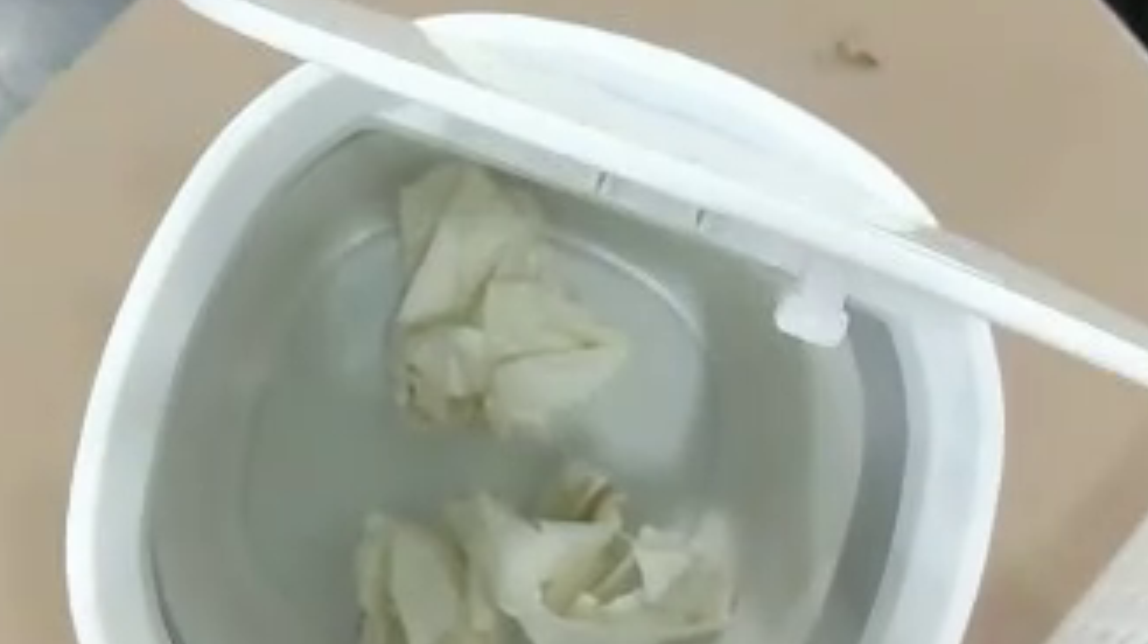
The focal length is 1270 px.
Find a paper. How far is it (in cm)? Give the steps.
Position in the image: (495, 348)
Endpoints: (511, 190), (511, 432)
Size in the image = 432 − 190 = 242 px
Real size ≈ 5.6 cm
Distance from the camera = focal length × real size / size in the image = 1270 × 5.6 / 242 = 29.4 cm
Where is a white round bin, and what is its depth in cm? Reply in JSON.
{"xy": [806, 383], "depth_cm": 27.2}
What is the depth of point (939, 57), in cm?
32.9
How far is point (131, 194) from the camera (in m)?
0.309
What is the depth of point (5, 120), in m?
1.182
